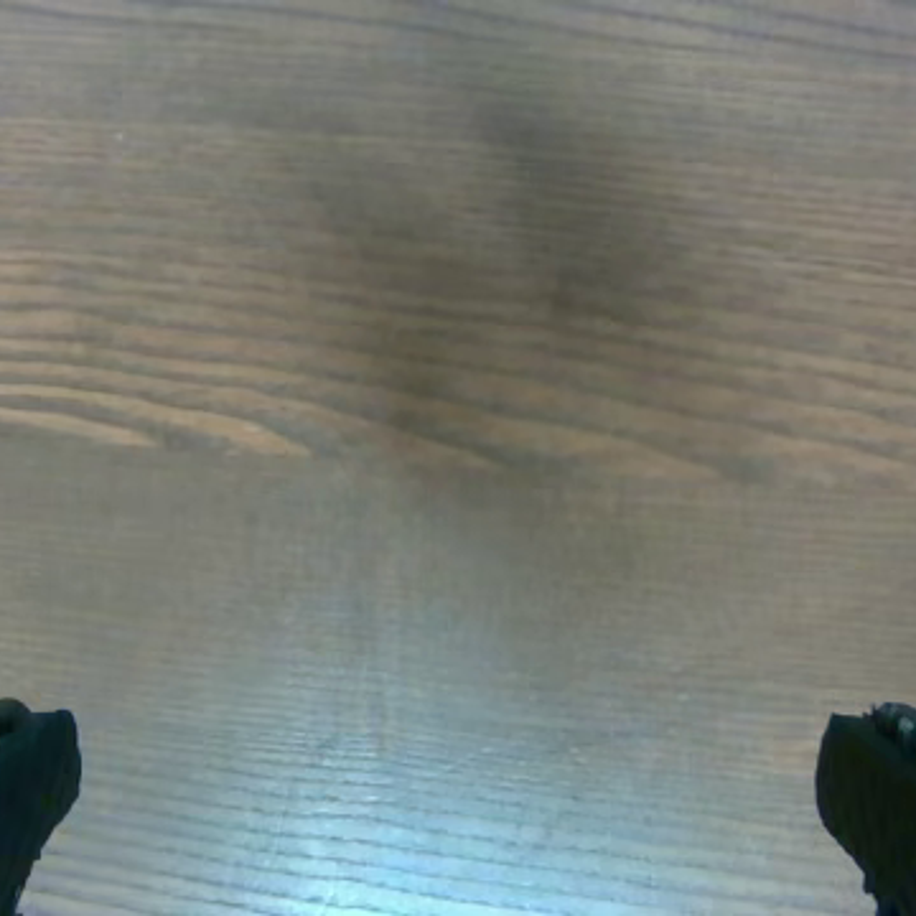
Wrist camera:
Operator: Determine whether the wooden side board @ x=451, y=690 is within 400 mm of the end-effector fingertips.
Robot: yep
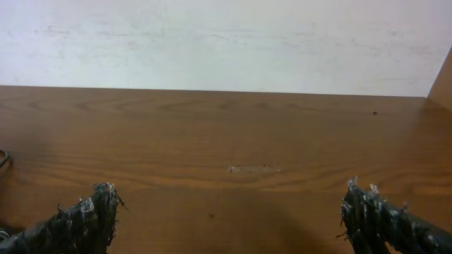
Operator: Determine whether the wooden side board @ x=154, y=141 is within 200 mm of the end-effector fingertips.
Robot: nope
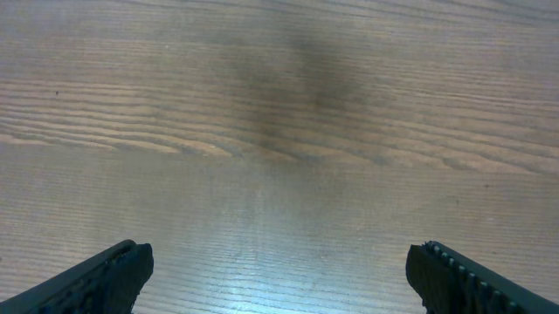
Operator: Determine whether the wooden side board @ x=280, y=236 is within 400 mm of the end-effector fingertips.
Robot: yep
